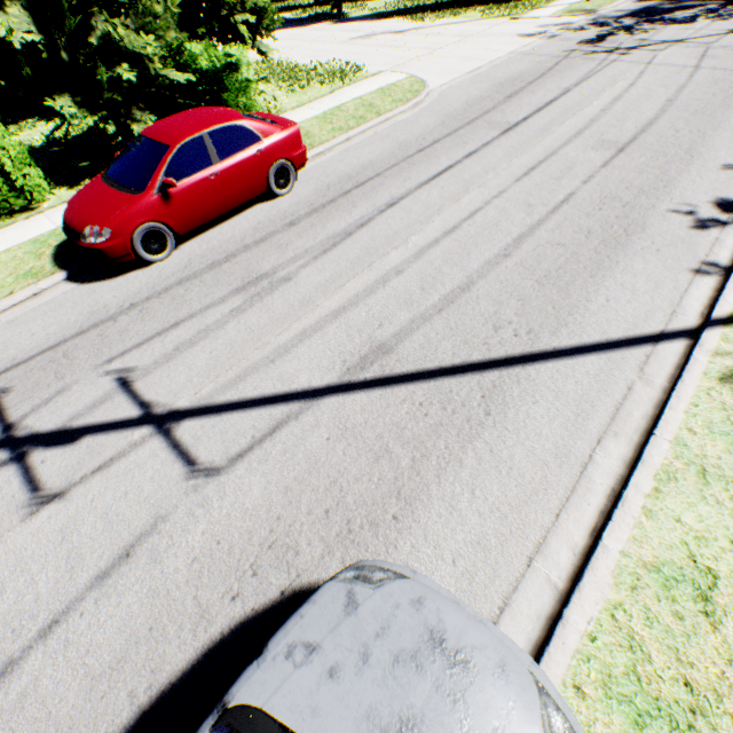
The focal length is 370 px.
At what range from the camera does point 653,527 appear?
318cm

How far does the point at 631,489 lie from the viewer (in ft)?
11.1

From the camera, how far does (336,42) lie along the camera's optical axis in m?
18.6

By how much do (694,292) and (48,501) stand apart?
8.47 meters

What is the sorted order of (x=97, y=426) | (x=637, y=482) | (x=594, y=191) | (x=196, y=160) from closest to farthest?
1. (x=637, y=482)
2. (x=97, y=426)
3. (x=196, y=160)
4. (x=594, y=191)

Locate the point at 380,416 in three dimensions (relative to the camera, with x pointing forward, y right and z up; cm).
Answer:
(427, 17, -58)

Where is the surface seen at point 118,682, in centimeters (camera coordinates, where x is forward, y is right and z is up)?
(292, -197, -251)

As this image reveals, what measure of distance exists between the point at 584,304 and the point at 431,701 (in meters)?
4.98

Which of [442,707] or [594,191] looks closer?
[442,707]

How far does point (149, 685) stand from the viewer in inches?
114

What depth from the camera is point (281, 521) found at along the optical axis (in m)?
3.60

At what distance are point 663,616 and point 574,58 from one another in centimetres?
1697

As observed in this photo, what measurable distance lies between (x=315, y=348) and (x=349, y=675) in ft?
12.0

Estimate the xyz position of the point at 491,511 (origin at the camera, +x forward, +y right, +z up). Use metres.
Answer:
(3.50, 1.20, -1.38)

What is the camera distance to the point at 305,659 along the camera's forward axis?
2096 millimetres

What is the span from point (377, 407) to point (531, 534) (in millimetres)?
2007

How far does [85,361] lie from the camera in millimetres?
5316

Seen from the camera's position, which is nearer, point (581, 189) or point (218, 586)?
point (218, 586)

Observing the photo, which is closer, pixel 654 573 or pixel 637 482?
pixel 654 573

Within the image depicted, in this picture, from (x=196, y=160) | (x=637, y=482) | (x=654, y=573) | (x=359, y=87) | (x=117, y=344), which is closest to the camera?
(x=654, y=573)

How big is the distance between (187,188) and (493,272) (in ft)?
18.2

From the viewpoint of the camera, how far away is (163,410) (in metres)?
4.61

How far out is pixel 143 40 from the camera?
8.29 meters
